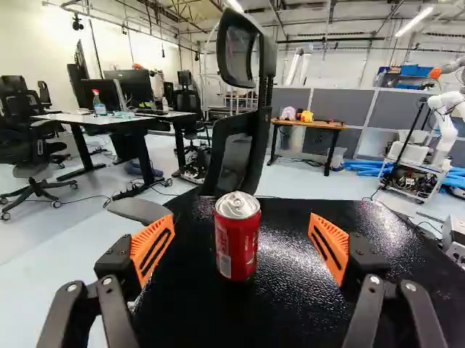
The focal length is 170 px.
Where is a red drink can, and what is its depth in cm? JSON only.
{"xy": [237, 237], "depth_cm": 19.2}
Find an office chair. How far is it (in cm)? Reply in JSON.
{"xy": [236, 156], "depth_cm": 52.3}
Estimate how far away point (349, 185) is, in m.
2.353
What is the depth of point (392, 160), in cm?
202.7
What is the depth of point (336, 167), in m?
2.784
